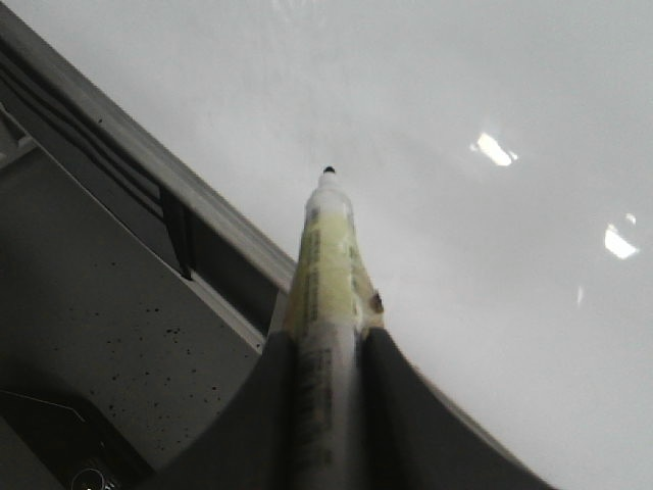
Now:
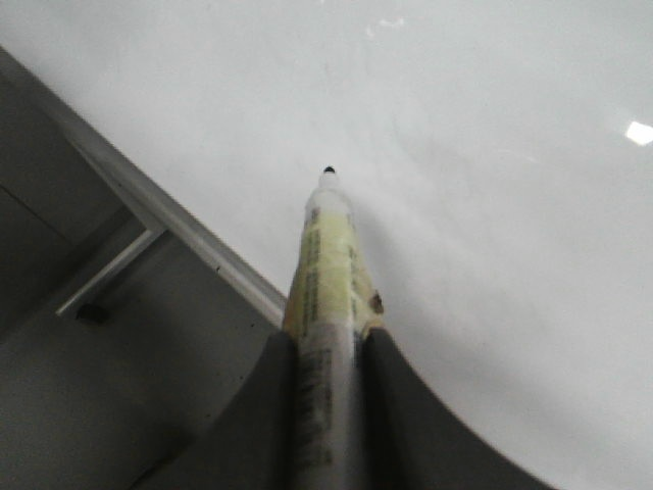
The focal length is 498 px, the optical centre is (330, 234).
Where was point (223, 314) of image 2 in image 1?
[82, 249]
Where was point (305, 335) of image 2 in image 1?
on the gripper
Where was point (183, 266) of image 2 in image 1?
[38, 195]
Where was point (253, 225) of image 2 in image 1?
[138, 74]
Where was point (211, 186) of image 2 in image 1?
[98, 34]
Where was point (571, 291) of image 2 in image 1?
[399, 130]
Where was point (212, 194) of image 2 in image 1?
[98, 42]
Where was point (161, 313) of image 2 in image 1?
[8, 242]
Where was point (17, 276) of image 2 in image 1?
out of view
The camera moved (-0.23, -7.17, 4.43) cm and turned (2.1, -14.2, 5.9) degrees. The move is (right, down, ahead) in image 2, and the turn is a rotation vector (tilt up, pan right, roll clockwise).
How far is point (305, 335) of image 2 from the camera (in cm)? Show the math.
Same point in image 1: it moves with the camera, so can't triangulate
Depth by eye ≈ 10.9 cm
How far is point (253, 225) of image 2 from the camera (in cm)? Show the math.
Same point in image 1: (138, 74)
Lens distortion: small
With the camera's turn undone = (138, 74) rotated by (-2.1, 14.2, -5.9) degrees = (258, 116)
Disparity in y = 116 - 225 = -109 px
Pixels from centre = 116 - 234 = -118 px
Depth = (focal length × move down - pixels from centre × move ahead) / disparity = (498 × (-7.17) - (-118) × 4.43) / (-109) = (-3570.66 - (-522.74)) / (-109) = -3047.92 / (-109) = 28.0 cm
